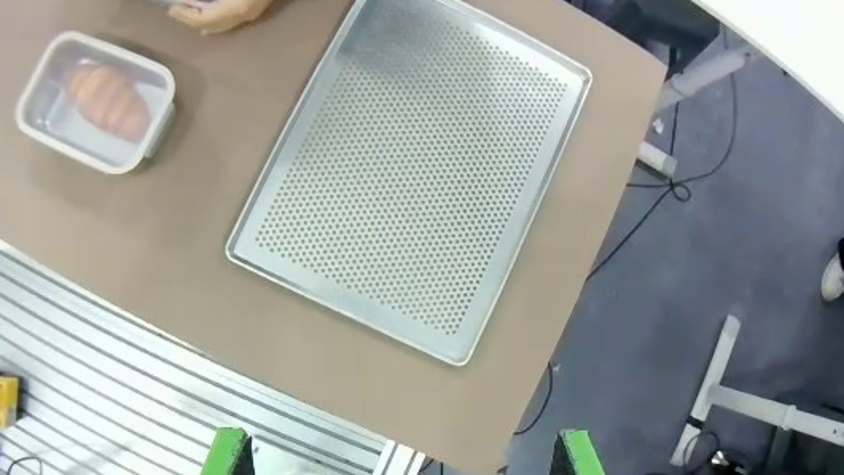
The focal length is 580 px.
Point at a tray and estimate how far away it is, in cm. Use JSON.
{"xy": [418, 161], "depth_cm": 66.3}
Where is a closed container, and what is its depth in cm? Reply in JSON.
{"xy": [99, 101], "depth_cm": 58.6}
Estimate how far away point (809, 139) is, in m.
1.700
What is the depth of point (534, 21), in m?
0.678
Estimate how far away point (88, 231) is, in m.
0.621
